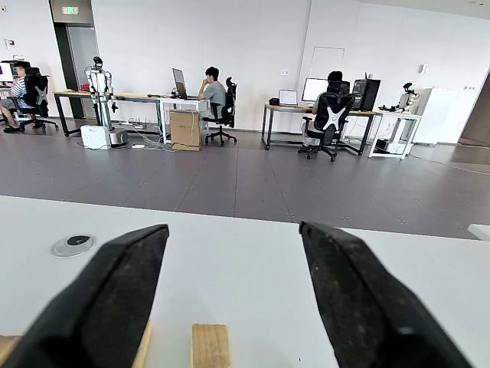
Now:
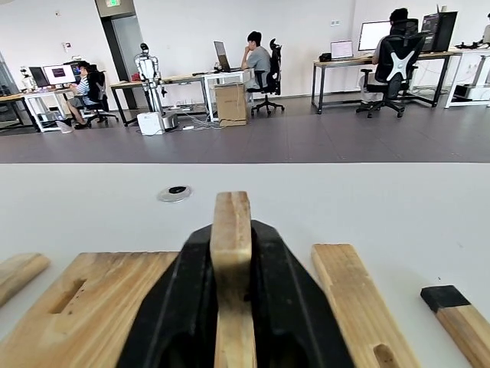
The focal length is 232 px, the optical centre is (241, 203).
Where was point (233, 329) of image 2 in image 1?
out of view
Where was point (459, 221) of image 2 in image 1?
hidden
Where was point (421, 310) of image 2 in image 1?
out of view
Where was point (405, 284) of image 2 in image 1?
out of view
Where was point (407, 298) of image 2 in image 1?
out of view
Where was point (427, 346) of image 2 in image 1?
out of view
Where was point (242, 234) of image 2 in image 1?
out of view
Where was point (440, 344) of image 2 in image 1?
out of view
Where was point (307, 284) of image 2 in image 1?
on the gripper
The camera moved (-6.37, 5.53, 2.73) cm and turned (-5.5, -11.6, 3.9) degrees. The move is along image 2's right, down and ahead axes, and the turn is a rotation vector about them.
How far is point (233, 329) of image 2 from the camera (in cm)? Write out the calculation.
Same point in image 1: out of view, so can't triangulate
Estimated depth ≈ 8.1 cm
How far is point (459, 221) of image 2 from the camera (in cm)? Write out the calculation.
Same point in image 1: hidden, so can't triangulate
Estimated depth ≈ 24.3 cm
